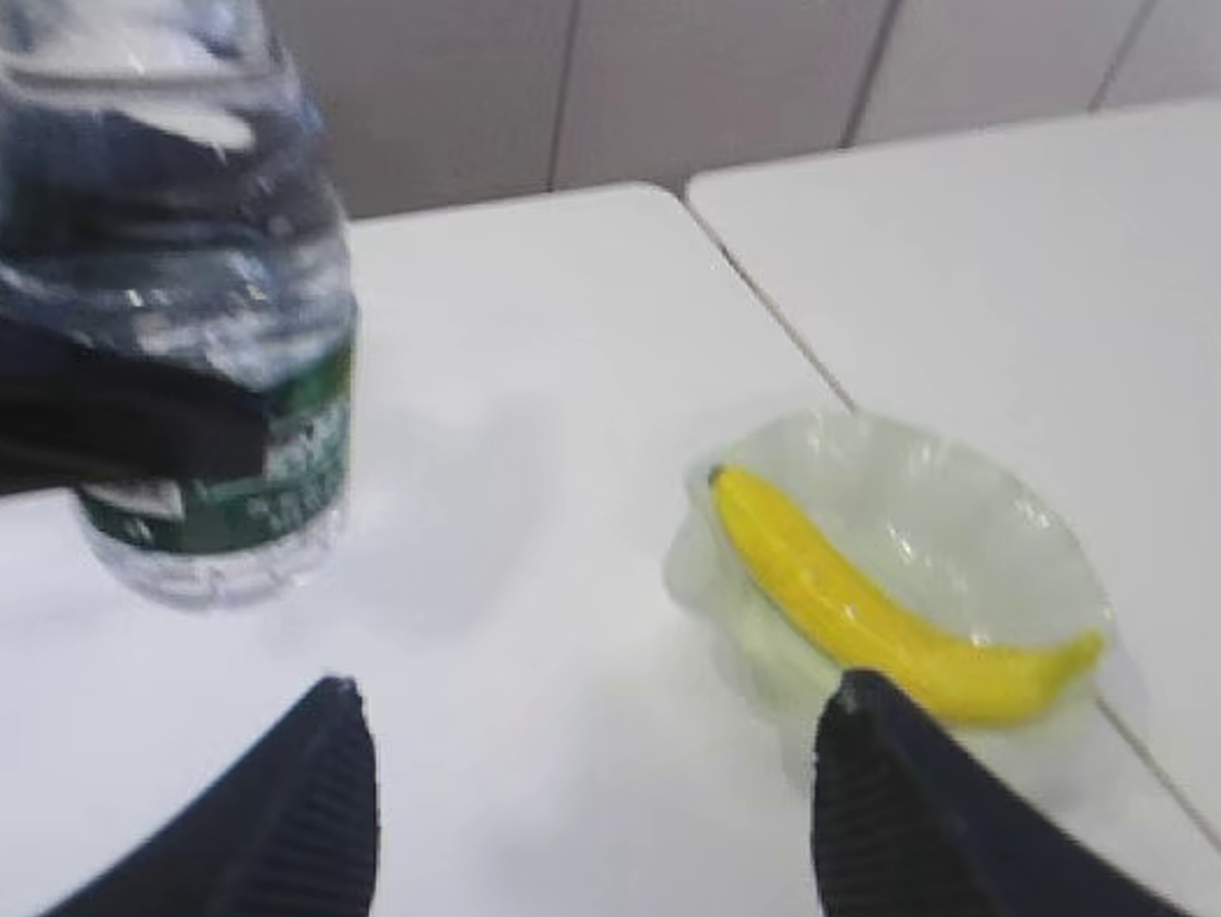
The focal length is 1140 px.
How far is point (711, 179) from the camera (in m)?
0.886
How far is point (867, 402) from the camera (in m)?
0.723
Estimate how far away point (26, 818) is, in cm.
47.7
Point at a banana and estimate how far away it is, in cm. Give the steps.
Pixel: (964, 683)
Edges: (731, 543), (1056, 691)
Span in the image = √((1056 − 731)² + (691 − 543)²) = 357 px
Physical span ≈ 16.4 cm
Depth = focal length × physical span / span in the image = 1140 × 16.4 / 357 = 52.4 cm
